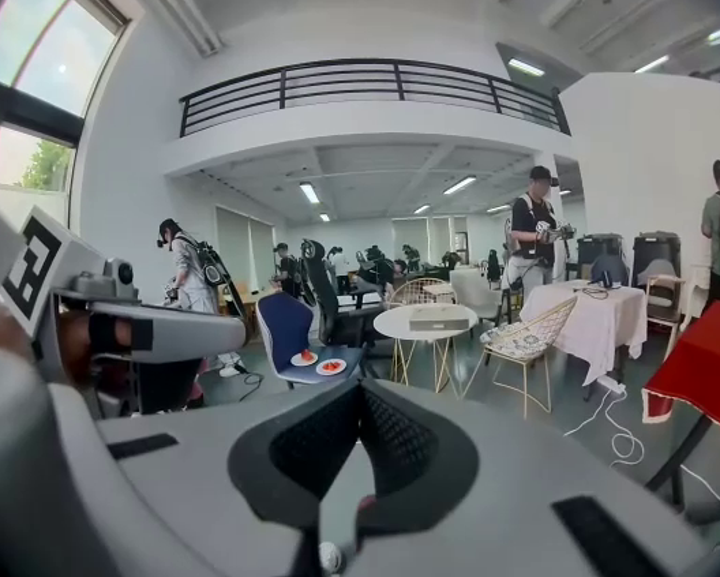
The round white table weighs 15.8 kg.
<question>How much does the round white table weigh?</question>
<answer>The round white table weighs 15.8 kg.</answer>
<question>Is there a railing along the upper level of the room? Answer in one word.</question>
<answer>Yes</answer>
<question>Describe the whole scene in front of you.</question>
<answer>I see a large, bright indoor space with white walls, a balcony with a black railing and ceiling lights. Several people are around the room, some wearing caps and backpack-like gear, among assorted chairs and tables. In front of my dark gripper jaws is a blue chair with two white plates holding red items on its seat.</answer>
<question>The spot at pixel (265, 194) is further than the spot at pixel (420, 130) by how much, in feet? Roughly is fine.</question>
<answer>About 8 feet</answer>
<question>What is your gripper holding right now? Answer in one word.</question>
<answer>Nothing</answer>
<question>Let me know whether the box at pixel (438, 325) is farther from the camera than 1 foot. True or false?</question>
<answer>True</answer>
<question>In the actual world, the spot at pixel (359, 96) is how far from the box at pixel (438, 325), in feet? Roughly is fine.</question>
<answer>About 9 feet</answer>
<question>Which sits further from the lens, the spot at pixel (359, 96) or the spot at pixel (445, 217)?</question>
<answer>The spot at pixel (445, 217)</answer>
